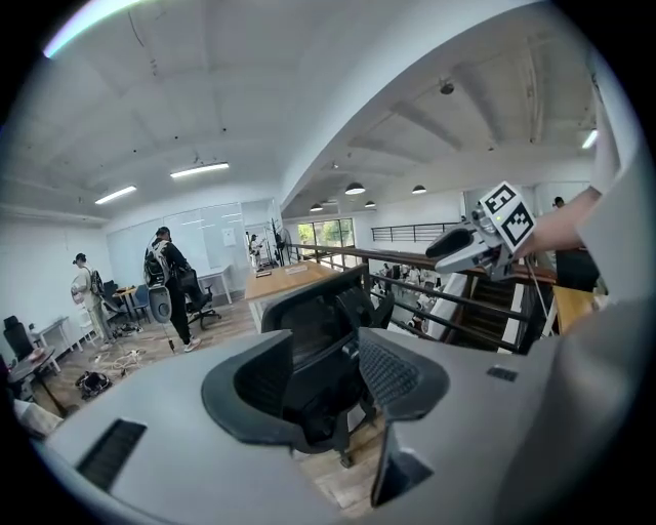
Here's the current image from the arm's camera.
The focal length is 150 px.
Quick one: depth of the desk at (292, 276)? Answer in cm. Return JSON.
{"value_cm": 177.0}
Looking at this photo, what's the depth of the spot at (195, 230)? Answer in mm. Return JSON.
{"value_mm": 3223}
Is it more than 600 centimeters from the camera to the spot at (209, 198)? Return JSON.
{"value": false}
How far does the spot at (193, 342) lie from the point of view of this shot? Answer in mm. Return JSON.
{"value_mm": 1607}
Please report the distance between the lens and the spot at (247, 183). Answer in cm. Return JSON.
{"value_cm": 372.0}
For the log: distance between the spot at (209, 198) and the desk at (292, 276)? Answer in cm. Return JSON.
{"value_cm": 356.8}
